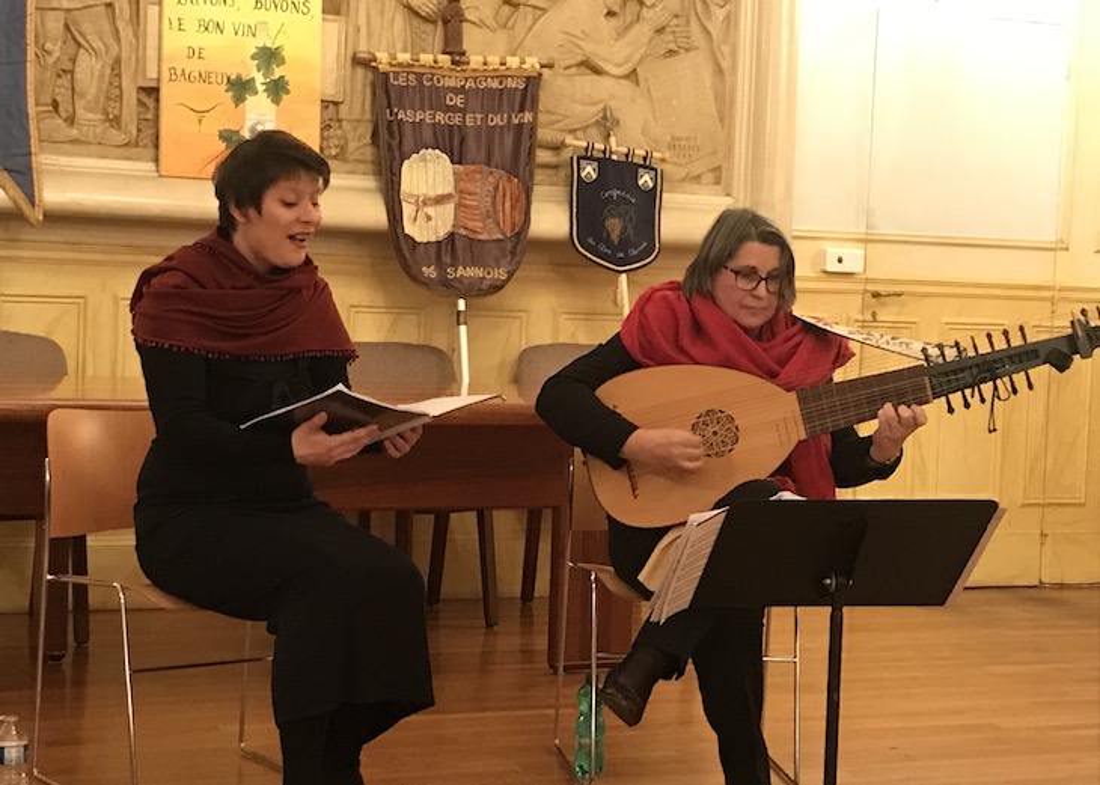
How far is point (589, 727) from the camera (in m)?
3.07
